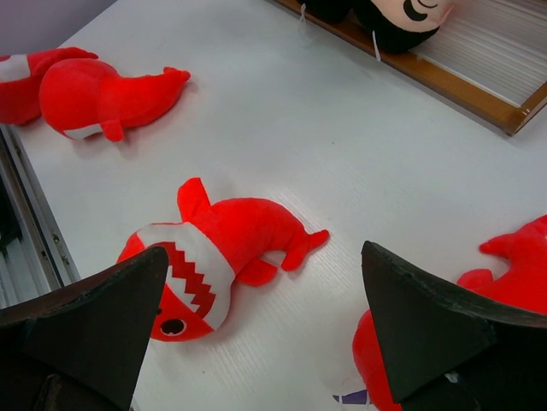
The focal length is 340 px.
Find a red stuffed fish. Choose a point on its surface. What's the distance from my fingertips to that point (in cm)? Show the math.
Where the fingertips would meet: pixel (263, 251), depth ≈ 14.9 cm
Red stuffed fish: pixel (86, 98), depth ≈ 46.0 cm
Forward = object depth - fingertip depth = 46.0 - 14.9 = 31.1 cm
Right of the fingertips ≈ -25.4 cm
Down from the fingertips ≈ -16.9 cm
Total distance = √(forward² + right² + down²) = √(31.1² + (-25.4)² + (-16.9)²) = 43.6 cm
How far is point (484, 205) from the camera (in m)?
0.339
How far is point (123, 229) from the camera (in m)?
0.447
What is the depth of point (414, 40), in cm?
37.6
